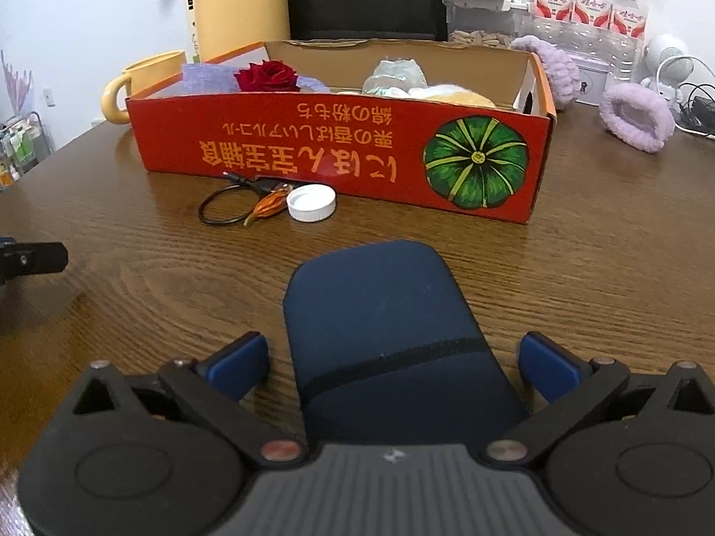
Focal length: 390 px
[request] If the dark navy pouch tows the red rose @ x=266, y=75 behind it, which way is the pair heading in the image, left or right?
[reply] right
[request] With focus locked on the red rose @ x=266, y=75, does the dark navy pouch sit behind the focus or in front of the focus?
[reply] in front of the focus
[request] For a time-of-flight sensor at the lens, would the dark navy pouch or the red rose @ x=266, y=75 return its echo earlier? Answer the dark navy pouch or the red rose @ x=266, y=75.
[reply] the dark navy pouch
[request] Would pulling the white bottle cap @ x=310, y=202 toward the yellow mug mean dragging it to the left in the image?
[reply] yes
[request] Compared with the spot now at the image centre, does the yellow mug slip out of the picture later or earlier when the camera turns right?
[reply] earlier
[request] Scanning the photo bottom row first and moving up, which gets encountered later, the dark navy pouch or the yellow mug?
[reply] the yellow mug
